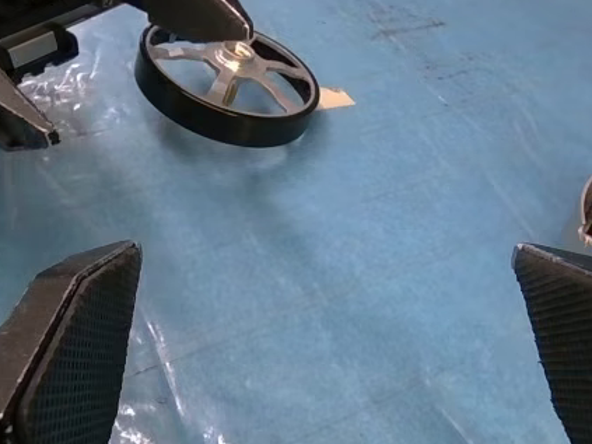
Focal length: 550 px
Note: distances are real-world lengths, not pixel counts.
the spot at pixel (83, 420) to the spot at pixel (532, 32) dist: 37.4 centimeters
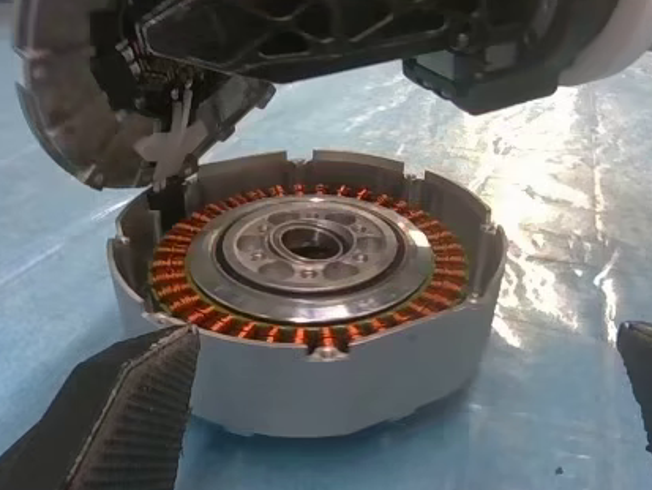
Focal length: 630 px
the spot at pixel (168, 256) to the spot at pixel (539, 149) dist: 21.3 centimeters
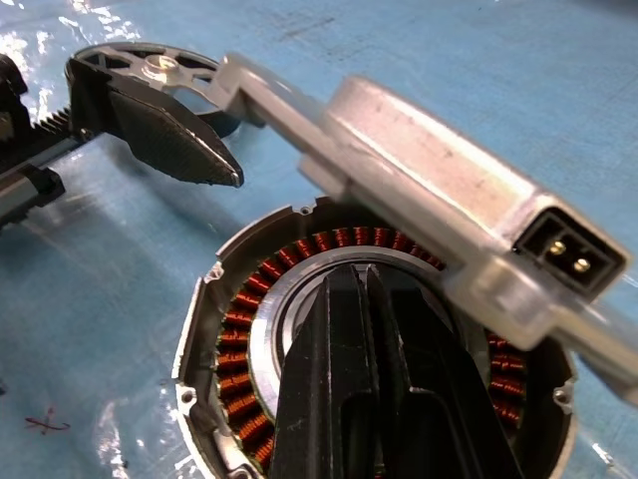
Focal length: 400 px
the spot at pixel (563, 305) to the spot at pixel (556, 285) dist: 0.4 centimeters
